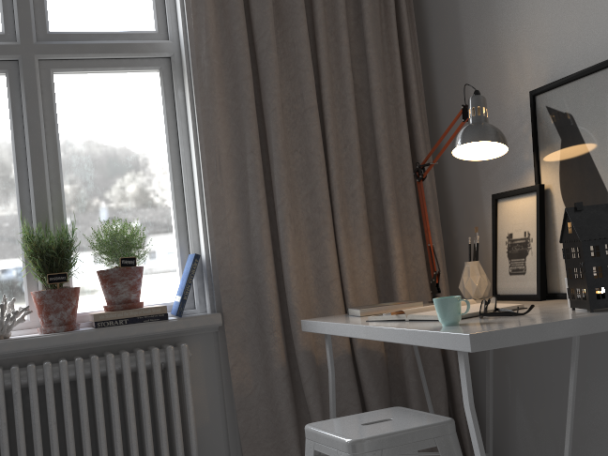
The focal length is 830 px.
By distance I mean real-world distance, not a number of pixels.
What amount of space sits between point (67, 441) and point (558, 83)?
5.95ft

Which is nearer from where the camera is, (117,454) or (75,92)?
(117,454)

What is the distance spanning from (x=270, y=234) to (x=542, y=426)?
1084 mm

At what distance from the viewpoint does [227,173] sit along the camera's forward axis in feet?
9.37

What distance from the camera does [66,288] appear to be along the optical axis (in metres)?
2.68

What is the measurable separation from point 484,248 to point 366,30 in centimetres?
89

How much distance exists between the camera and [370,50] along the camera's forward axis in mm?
2991

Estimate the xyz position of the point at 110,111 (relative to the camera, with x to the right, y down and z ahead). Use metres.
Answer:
(-0.69, -0.41, 2.96)

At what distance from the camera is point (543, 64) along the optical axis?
8.07ft

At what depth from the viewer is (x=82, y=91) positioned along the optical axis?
293 centimetres

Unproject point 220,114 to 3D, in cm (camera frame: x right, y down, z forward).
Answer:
(-28, -39, 285)

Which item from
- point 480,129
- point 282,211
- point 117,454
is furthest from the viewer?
point 282,211

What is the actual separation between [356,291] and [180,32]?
43.8 inches

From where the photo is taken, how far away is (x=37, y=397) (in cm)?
257

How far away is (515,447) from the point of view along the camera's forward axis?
2798mm

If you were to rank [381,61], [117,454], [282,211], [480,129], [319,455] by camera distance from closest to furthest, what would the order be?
[319,455], [480,129], [117,454], [282,211], [381,61]

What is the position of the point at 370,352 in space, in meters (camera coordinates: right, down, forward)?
(0.23, 0.43, 2.89)

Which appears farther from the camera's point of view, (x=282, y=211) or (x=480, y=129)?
(x=282, y=211)

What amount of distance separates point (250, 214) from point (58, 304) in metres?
0.69

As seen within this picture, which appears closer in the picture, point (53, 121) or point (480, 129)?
point (480, 129)

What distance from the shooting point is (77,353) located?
9.01ft

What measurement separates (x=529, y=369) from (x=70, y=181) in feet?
5.48

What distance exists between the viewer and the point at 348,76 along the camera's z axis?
2.99 metres
